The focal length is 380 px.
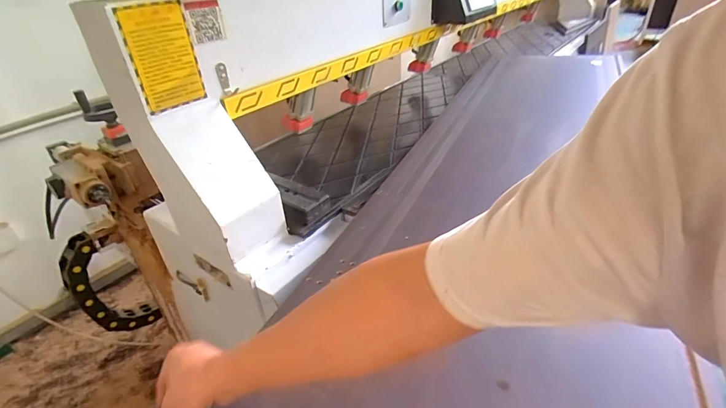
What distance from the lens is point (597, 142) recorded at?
0.677 ft

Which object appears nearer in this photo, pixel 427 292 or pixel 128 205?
pixel 427 292

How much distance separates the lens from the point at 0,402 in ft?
4.860

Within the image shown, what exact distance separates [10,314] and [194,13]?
1694 mm

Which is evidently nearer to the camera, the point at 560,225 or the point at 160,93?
the point at 560,225

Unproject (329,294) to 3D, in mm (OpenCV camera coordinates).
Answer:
(-32, 85, 359)

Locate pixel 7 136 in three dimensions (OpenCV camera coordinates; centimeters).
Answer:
(-131.2, -24.8, 140.9)

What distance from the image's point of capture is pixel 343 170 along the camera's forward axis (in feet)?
3.597

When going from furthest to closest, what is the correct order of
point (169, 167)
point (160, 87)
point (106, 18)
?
point (169, 167) → point (160, 87) → point (106, 18)

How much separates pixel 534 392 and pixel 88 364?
1.817 meters

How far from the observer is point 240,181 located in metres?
0.765

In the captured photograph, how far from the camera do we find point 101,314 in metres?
1.298

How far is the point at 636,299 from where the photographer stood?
23.3 cm

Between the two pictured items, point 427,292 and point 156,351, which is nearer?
point 427,292

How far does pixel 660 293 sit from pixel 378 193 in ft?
2.369

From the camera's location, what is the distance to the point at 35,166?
148.7cm

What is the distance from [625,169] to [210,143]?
0.719m

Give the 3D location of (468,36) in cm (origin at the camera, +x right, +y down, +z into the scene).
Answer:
(52.9, -83.6, 190.6)

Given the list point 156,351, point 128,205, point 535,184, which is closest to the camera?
point 535,184

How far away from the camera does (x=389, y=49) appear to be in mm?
1193

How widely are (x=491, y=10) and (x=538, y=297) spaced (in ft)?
4.979

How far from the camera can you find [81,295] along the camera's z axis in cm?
124.8

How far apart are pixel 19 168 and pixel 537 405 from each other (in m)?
1.868
